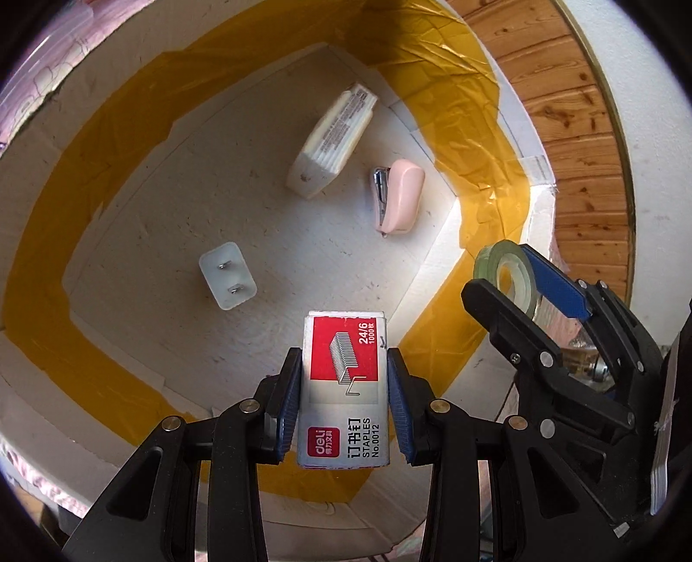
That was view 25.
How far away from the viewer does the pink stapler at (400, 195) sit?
0.185 metres.
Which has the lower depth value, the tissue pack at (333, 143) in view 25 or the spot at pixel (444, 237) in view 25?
The tissue pack at (333, 143) in view 25.
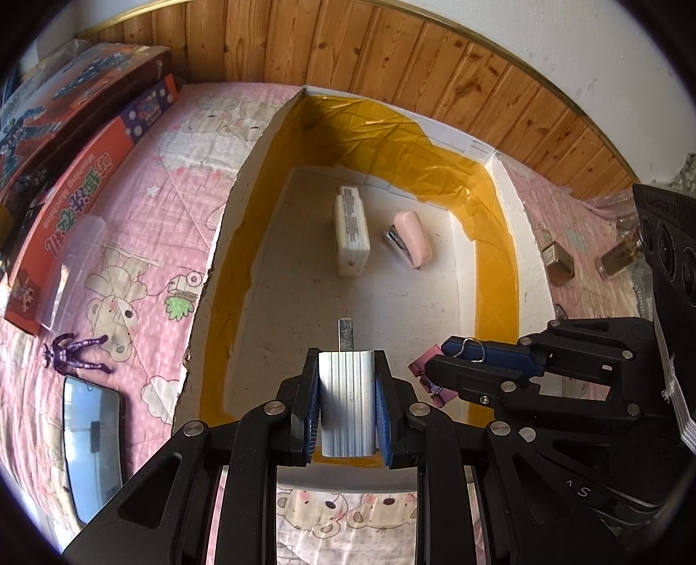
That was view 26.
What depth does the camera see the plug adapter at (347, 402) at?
0.093 metres.
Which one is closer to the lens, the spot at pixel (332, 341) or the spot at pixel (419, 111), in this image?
The spot at pixel (332, 341).
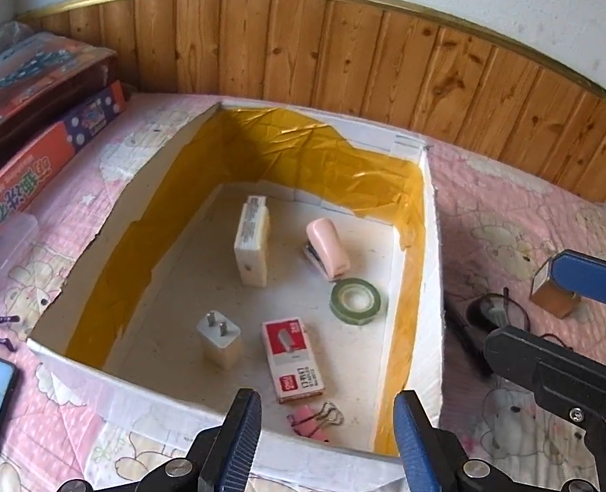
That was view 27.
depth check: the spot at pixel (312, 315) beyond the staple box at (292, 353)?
Yes.
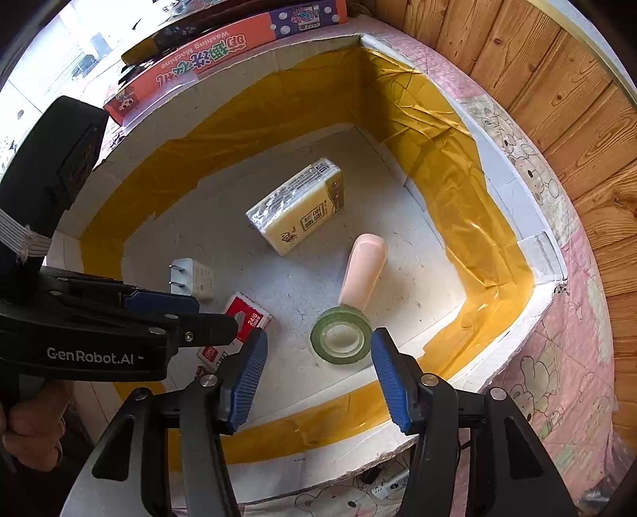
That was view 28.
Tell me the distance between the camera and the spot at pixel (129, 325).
0.070 metres.
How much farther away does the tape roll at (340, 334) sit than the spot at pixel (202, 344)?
0.077 metres.
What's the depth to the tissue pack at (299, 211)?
0.171 metres.
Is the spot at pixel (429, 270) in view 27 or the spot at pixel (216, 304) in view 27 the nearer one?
The spot at pixel (429, 270) in view 27.
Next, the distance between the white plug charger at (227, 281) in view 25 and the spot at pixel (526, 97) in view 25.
0.524 metres.
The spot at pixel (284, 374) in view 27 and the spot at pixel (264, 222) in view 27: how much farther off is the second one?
0.065 metres.
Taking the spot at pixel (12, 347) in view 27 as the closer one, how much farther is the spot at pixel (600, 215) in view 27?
0.292 metres.
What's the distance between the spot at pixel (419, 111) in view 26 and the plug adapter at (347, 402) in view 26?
0.578 metres.
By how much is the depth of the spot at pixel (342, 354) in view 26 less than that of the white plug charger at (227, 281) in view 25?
0.025 metres.
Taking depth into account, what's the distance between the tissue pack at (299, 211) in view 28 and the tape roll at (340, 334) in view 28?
0.101 metres.
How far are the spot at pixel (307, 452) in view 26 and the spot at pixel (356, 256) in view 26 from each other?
0.179 metres.
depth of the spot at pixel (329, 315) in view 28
0.187 metres.
